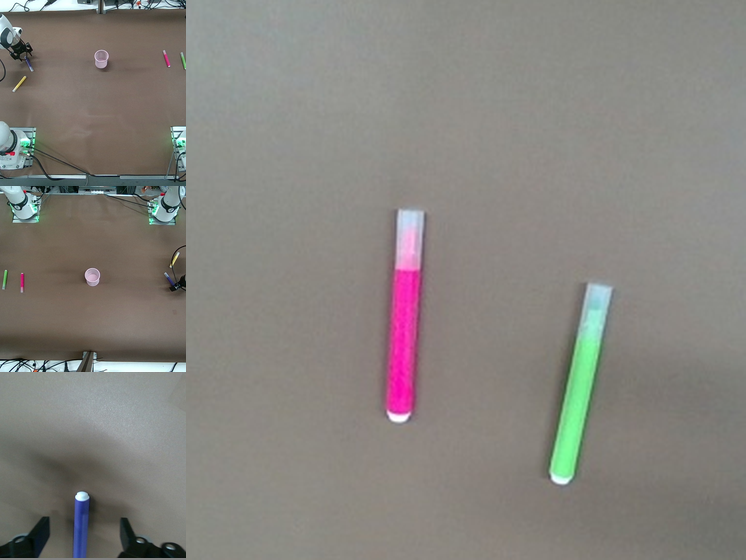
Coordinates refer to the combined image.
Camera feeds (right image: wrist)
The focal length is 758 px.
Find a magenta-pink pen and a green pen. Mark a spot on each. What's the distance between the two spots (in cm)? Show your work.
Magenta-pink pen: pixel (405, 315), depth ≈ 46.4 cm
Green pen: pixel (581, 385), depth ≈ 47.4 cm
Gap across the image ≈ 11.7 cm
Depth gap = 47.4 - 46.4 = 1.0 cm
Distance = √(gap across the image² + depth gap²) = √(11.7² + 1.0²) = 11.7 cm
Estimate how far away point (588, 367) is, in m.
0.472
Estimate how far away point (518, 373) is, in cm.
48.1
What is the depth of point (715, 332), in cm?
48.1
